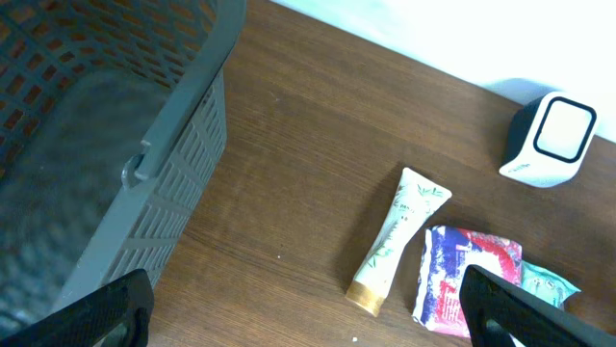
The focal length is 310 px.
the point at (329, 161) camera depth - 488 mm
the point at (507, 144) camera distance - 515 mm
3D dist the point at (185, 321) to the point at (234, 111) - 310 mm
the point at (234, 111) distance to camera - 493 mm
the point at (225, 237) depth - 446 mm
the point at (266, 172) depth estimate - 475 mm
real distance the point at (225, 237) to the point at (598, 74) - 584 mm
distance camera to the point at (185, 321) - 415 mm
